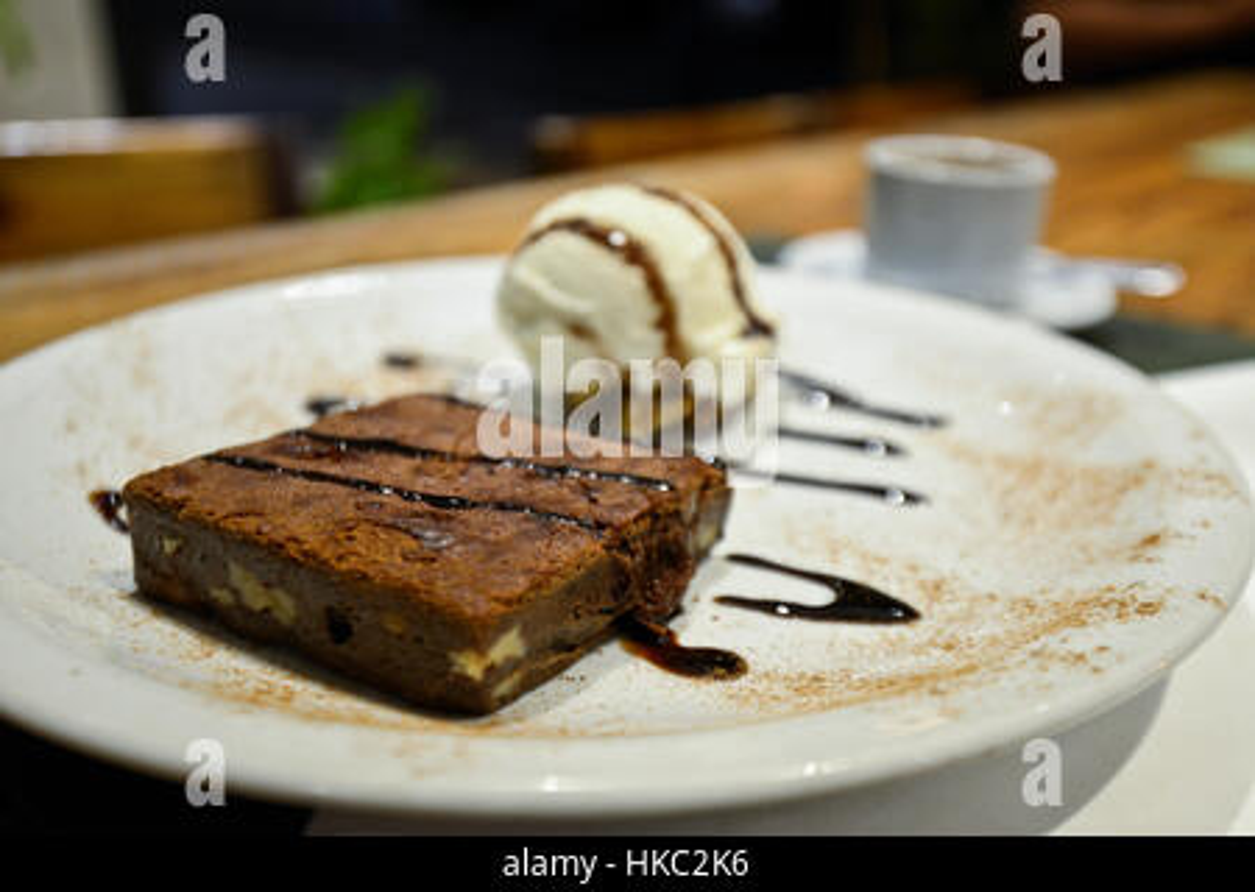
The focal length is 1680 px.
the white saucer located at column 1036, row 302 vs the chocolate sauce pool located at column 835, row 609 farther:
the white saucer
depth order the white cup located at column 955, row 216 vs the vanilla ice cream scoop located at column 634, row 280 - farther:
the white cup
length (the white saucer located at column 1036, row 302):
99 millimeters
the brownie located at column 425, row 547 longest dimension:
101 millimeters
